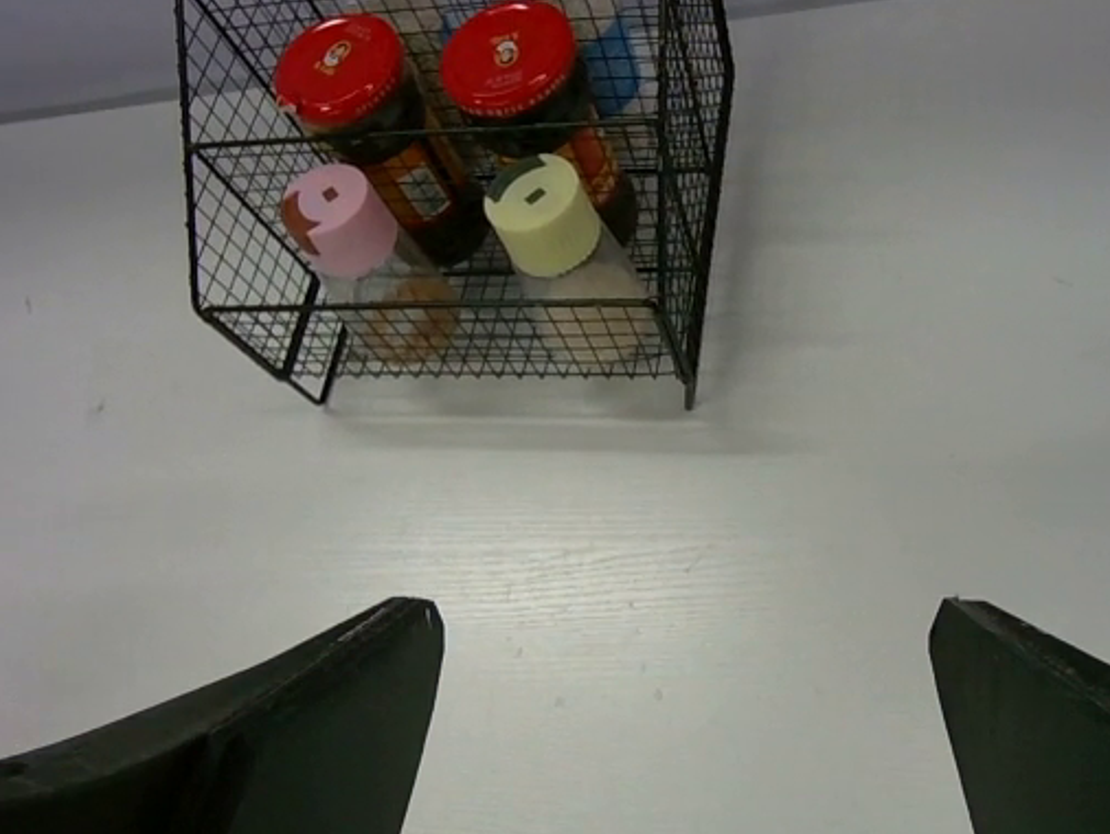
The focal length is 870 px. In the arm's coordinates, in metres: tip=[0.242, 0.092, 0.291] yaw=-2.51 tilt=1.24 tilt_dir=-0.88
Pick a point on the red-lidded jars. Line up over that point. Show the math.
Red-lidded jars: at (341, 66)
Spot straight below the gripper: (805, 762)
Gap right in the image ≈ -0.194 m
Gap up in the image ≈ 0.311 m
Image right, in the arm's axes = (cos(yaw), sin(yaw)) = (cos(-2.51), sin(-2.51)) = (-0.807, -0.590)
Image up, in the arm's axes = (-sin(yaw), cos(yaw)) = (0.590, -0.807)
Move = gap right × image right + gap up × image up = -0.194 × (-0.807, -0.590) + 0.311 × (0.590, -0.807) = (0.340, -0.137) m
New position = tip + move = (0.242, 0.092) + (0.340, -0.137) = (0.582, -0.045) m
Length of the move = √(0.340² + (-0.137)²) = 0.367 m
Lined up before moving (within 0.02 m)? 0.367 ≥ 0.02, so no
